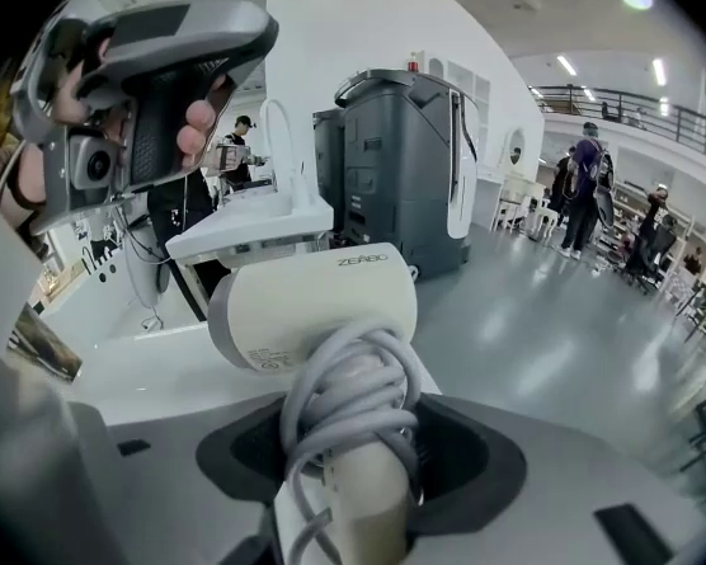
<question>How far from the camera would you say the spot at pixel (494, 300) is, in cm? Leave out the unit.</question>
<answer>91.7</answer>
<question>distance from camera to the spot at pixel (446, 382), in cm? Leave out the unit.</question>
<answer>56.7</answer>
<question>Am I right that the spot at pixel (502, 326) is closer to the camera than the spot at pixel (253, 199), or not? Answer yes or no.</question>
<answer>Yes.</answer>
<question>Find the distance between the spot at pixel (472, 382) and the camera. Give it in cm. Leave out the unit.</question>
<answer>55.5</answer>
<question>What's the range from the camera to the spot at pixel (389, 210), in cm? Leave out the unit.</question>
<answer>84.3</answer>
